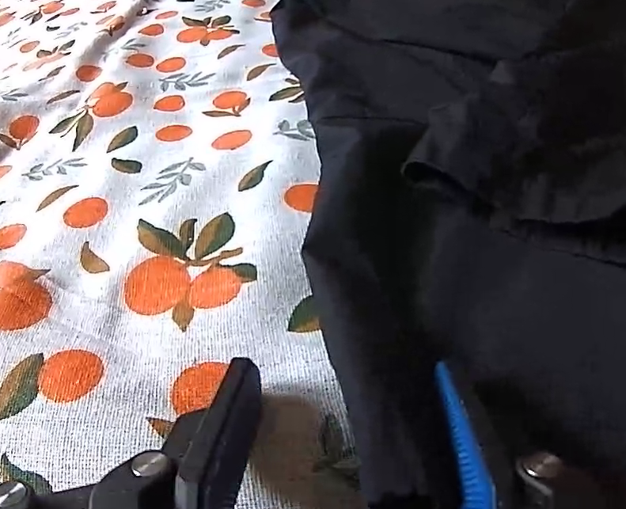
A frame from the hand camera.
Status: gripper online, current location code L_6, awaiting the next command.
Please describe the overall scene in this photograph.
A piece of black fabric, possibly a garment, lies on a white cloth printed with orange fruit and green and brown leaves. The two fingers of a gripper extend into the view from the bottom edge, and one of them shows a blue ridged surface.
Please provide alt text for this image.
Gripper fingers are positioned over dark fabric and a fruit-patterned cloth.
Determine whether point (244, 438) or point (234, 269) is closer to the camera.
point (244, 438)
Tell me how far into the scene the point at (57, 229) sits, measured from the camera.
~18.4 cm
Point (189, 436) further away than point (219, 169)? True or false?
false
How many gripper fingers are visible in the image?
Two gripper fingers.
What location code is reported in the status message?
The reported location code is L_6.
